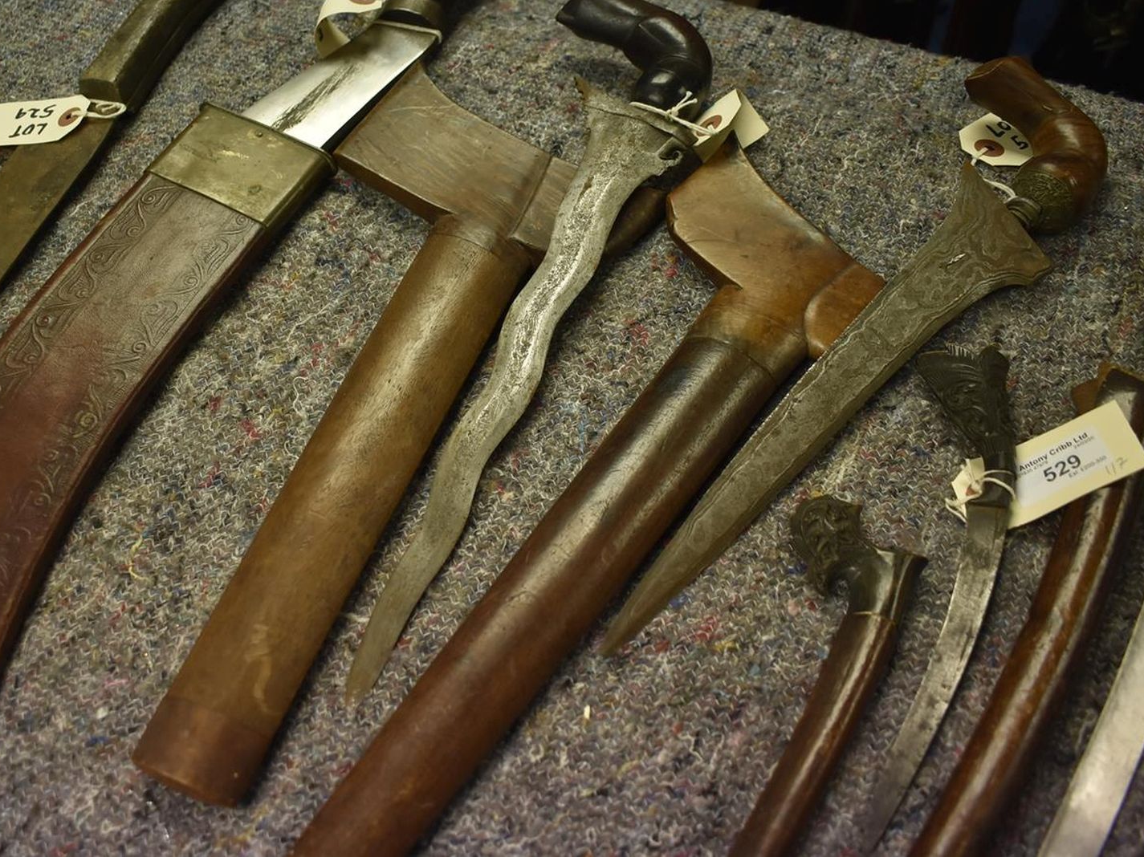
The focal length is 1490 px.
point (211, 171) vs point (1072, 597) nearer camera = point (1072, 597)
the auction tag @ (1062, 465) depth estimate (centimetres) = 63
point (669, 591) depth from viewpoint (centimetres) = 64
